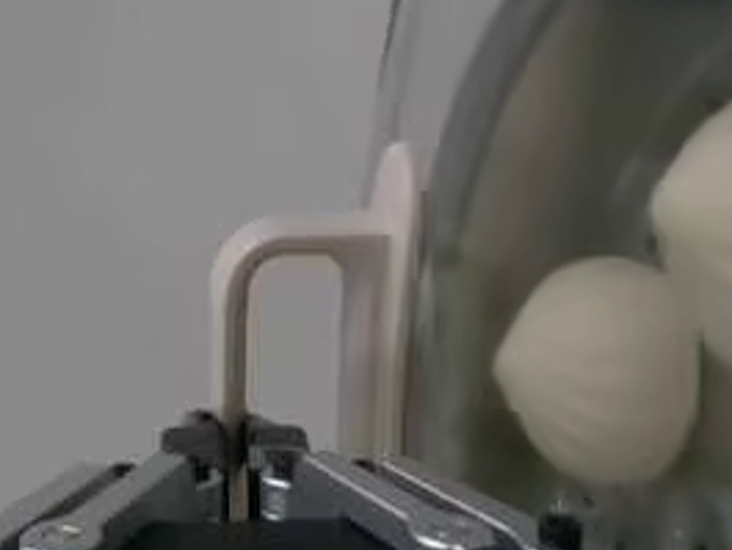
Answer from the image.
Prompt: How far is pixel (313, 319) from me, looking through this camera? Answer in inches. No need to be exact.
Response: 23 inches

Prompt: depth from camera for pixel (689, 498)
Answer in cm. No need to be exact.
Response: 31 centimetres

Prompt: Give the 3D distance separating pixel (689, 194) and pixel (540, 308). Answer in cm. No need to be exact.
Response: 10 centimetres

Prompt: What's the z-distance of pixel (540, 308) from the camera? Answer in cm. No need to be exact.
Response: 34 centimetres

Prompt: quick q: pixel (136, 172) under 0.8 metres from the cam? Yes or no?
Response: yes

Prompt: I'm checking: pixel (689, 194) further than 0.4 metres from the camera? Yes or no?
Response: no

